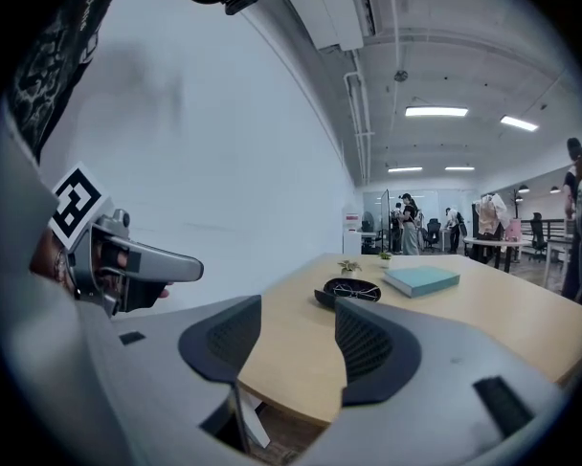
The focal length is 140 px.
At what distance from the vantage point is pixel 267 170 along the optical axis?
61.0 cm

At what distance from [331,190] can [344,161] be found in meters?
1.629

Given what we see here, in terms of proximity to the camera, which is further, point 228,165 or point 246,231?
point 246,231

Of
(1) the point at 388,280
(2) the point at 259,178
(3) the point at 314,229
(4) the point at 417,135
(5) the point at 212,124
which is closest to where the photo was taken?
(5) the point at 212,124

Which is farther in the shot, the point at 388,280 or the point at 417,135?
the point at 417,135

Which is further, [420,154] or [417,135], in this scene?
[420,154]

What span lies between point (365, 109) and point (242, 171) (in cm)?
249.2

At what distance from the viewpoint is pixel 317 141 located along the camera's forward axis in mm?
1276

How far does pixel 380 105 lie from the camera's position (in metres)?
2.166

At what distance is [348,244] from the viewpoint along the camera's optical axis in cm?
226.7

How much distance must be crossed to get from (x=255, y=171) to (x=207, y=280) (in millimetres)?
427

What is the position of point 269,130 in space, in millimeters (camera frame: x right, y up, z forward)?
(-110, 501, 610)

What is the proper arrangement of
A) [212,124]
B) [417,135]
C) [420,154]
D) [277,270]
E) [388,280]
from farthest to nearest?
1. [420,154]
2. [417,135]
3. [277,270]
4. [388,280]
5. [212,124]

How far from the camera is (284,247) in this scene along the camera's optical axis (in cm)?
73.7

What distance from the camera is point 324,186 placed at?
4.704ft

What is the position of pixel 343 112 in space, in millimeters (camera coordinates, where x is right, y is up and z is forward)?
(1160, 2717, 2523)

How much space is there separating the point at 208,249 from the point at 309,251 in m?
0.760

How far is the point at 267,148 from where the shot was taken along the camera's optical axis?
23.74 inches

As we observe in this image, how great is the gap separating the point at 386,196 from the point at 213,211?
3.417m

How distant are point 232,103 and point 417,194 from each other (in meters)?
5.732

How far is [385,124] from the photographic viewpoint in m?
2.754

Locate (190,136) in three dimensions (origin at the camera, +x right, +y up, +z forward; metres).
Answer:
(-0.277, 0.260, 0.302)

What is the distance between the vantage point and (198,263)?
0.470 ft
